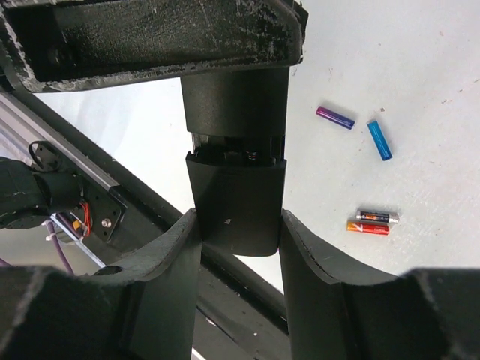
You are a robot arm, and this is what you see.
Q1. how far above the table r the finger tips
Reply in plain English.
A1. The fingertips are 0.213 metres off the table.

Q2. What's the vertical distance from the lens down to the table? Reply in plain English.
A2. The lens's height over the table is 0.350 metres.

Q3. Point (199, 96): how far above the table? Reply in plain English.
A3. Relative to the table, the height of point (199, 96) is 0.256 metres.

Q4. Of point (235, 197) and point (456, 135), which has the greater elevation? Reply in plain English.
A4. The one that's higher is point (235, 197).

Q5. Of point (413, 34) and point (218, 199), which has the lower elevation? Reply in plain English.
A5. The one that's lower is point (413, 34).

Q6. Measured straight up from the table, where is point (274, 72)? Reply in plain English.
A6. Point (274, 72) is 0.251 metres above the table.

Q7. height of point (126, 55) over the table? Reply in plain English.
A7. Relative to the table, the height of point (126, 55) is 0.275 metres.

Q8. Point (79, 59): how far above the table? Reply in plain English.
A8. Point (79, 59) is 0.280 metres above the table.

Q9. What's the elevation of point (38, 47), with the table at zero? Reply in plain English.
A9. Point (38, 47) is 0.289 metres above the table.

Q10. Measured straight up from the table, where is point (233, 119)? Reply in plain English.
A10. Relative to the table, the height of point (233, 119) is 0.253 metres.

